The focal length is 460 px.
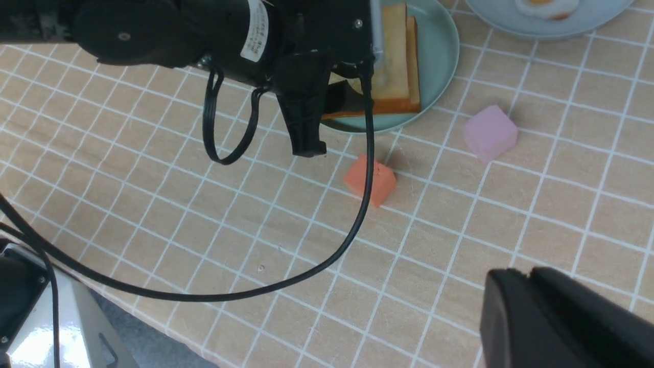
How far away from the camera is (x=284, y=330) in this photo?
0.447 metres

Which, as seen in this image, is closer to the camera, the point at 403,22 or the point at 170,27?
the point at 170,27

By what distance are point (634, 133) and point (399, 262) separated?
0.243 meters

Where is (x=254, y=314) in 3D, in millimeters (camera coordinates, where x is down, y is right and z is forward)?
(121, -82, 460)

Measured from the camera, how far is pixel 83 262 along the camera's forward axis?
0.536 metres

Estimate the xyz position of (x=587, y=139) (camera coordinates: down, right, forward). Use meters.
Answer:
(-0.049, 0.233, 0.433)

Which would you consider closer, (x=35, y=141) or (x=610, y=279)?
(x=610, y=279)

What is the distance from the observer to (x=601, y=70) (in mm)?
452

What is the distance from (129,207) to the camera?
54.6 centimetres

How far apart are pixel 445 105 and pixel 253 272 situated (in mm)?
263

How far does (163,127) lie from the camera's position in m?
0.574

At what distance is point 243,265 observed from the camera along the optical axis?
481mm

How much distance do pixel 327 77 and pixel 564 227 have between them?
0.819 feet

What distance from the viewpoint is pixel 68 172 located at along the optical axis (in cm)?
58.9

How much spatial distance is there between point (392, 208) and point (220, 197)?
0.194 metres

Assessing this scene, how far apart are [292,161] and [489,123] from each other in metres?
0.208

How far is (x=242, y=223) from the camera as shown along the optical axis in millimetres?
498

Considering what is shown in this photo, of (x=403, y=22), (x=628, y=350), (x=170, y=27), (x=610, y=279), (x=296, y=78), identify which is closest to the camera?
(x=628, y=350)

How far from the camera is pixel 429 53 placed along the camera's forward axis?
1.652ft

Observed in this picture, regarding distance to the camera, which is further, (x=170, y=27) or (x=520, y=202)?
(x=520, y=202)

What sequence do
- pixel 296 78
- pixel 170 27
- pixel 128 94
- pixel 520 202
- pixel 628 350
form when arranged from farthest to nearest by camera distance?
pixel 128 94, pixel 520 202, pixel 296 78, pixel 170 27, pixel 628 350

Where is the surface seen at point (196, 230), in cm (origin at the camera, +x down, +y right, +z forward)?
(4.2, -15.4, 51.1)

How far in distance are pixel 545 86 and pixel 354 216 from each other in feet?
0.752
